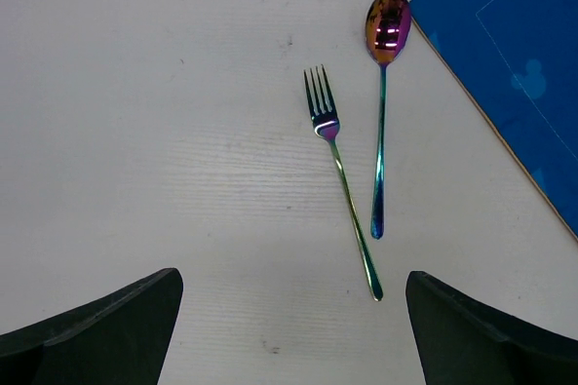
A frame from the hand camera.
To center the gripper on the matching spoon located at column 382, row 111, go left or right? Right for the matching spoon located at column 382, row 111.
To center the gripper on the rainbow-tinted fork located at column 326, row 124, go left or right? Right for the rainbow-tinted fork located at column 326, row 124.
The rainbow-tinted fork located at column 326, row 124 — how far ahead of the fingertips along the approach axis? 205 mm or so.
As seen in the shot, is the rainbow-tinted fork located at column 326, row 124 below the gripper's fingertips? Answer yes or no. No.
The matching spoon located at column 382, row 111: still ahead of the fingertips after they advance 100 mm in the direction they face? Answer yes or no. yes
